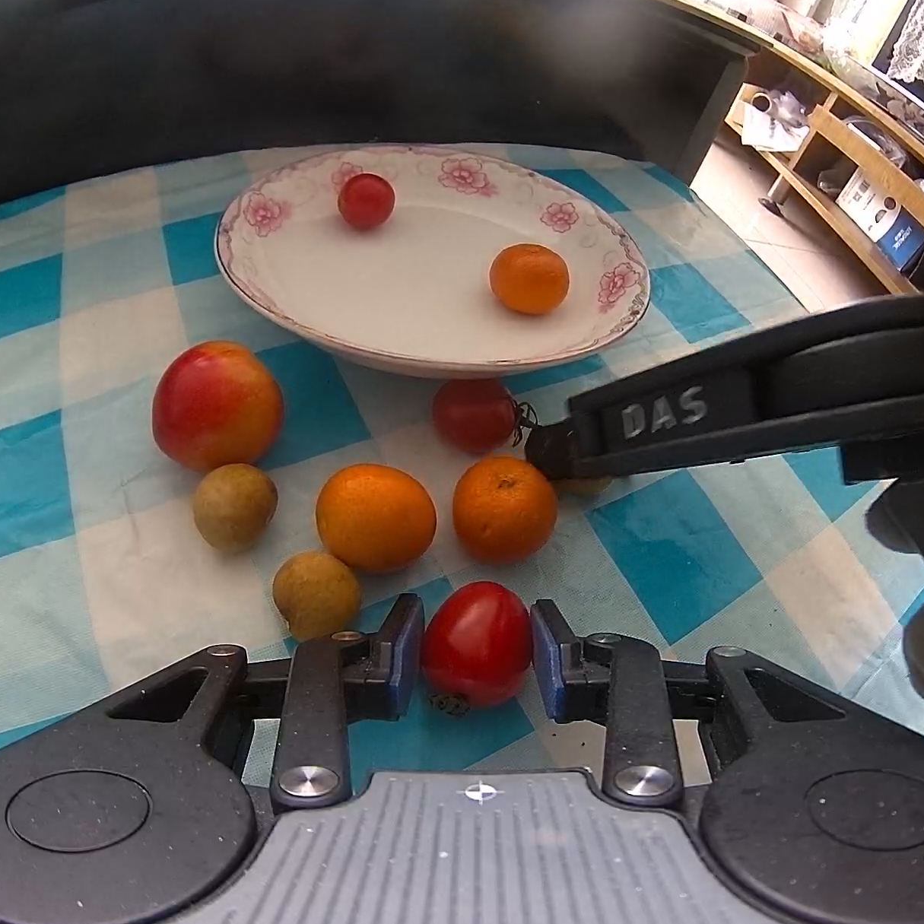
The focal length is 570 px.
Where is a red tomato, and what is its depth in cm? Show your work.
Pixel: (478, 630)
Opposite edges: (459, 697), (501, 585)
Size in the image = √((501 − 459)² + (697 − 585)²) = 120 px
True size ≈ 3.1 cm
Depth = focal length × true size / size in the image = 570 × 3.1 / 120 = 14.7 cm
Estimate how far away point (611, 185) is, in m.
0.347
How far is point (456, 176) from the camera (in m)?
0.272
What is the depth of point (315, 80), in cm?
25.6
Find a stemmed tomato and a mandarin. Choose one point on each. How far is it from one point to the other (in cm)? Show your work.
Stemmed tomato: at (474, 415), depth ≈ 19.4 cm
Mandarin: at (529, 278), depth ≈ 21.9 cm
Offset in the image plane ≈ 6.3 cm
Depth offset = 21.9 − 19.4 = 2.5 cm
Straight-line distance = √(offset in the image plane² + depth offset²) = √(6.3² + 2.5²) = 6.8 cm
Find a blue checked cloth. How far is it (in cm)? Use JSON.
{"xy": [672, 562], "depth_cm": 19.9}
